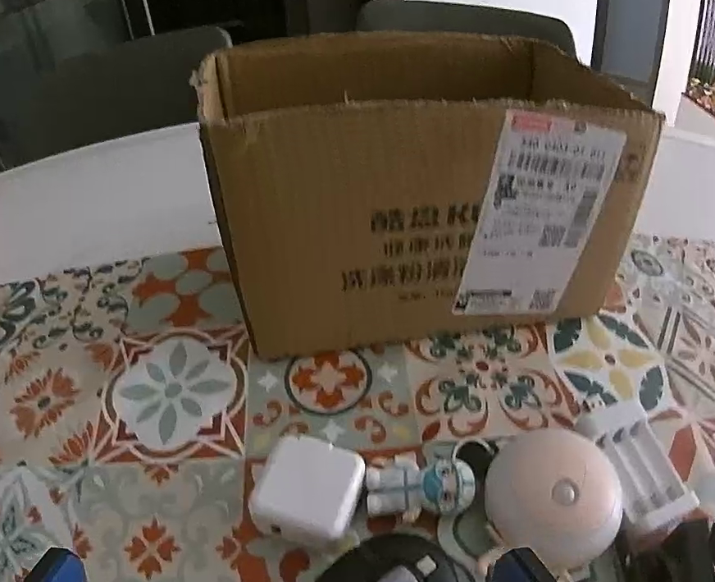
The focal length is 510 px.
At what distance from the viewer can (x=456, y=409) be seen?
0.270 metres

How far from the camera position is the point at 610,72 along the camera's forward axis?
10.581 feet

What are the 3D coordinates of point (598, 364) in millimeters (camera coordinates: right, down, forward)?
(156, 39, 297)

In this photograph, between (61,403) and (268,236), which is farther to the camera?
(61,403)

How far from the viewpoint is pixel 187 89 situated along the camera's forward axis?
2.068ft

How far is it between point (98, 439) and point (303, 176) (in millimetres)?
188

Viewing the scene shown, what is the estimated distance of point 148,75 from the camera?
2.030 ft

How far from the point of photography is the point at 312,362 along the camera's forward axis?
296 mm

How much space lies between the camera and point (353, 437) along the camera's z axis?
257 millimetres

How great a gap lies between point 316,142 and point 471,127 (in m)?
0.068

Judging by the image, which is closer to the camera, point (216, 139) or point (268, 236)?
point (216, 139)

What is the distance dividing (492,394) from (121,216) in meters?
0.366

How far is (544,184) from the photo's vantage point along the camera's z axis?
0.241m

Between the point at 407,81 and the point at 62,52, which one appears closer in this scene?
the point at 407,81

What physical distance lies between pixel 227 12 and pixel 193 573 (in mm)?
3328

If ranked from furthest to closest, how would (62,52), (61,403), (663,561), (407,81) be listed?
(62,52)
(407,81)
(61,403)
(663,561)

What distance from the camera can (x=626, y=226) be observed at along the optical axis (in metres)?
0.270

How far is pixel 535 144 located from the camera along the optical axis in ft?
0.737

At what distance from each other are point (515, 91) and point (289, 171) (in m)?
0.230

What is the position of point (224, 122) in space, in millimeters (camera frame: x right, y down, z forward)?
(-51, -71, 195)

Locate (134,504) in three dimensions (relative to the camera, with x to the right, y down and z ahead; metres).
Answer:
(-0.115, 0.107, 0.225)

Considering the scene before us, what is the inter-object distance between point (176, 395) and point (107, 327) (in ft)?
0.306

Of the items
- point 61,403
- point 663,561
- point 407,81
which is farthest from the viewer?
point 407,81
